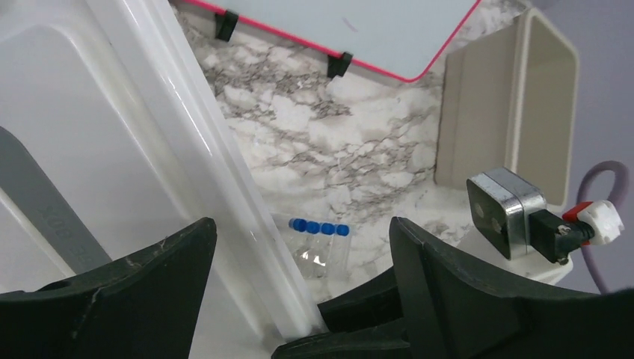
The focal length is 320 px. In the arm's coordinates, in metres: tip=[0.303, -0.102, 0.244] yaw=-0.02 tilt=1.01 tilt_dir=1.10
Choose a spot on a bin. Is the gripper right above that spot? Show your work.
Bin: pixel (509, 93)
Where the gripper would land: (280, 219)
Error right in the picture ≈ 0.412 m
Error up in the picture ≈ 0.149 m
Picture right, in the arm's axes = (cos(yaw), sin(yaw)) = (cos(-0.02), sin(-0.02)) = (1.000, -0.020)
Picture up, in the arm's axes = (-sin(yaw), cos(yaw)) = (0.020, 1.000)
Move = error right × picture right + error up × picture up = 0.412 × (1.000, -0.020) + 0.149 × (0.020, 1.000) = (0.415, 0.141) m
Target = tip + move = (0.303, -0.102) + (0.415, 0.141) = (0.718, 0.039) m
Length of the move = √(0.415² + 0.141²) = 0.438 m
Lined up (within 0.02 m)? 0.438 ≥ 0.02, so no
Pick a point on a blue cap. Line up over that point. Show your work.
Blue cap: pixel (327, 226)
Where the gripper would land: (280, 219)
Error right in the picture ≈ 0.124 m
Error up in the picture ≈ -0.026 m
Picture right, in the arm's axes = (cos(yaw), sin(yaw)) = (cos(-0.02), sin(-0.02)) = (1.000, -0.020)
Picture up, in the arm's axes = (-sin(yaw), cos(yaw)) = (0.020, 1.000)
Move = error right × picture right + error up × picture up = 0.124 × (1.000, -0.020) + (-0.026) × (0.020, 1.000) = (0.123, -0.028) m
Target = tip + move = (0.303, -0.102) + (0.123, -0.028) = (0.426, -0.130) m
Length of the move = √(0.123² + (-0.028)²) = 0.126 m
Lined up already (within 0.02 m)? 0.126 ≥ 0.02, so no
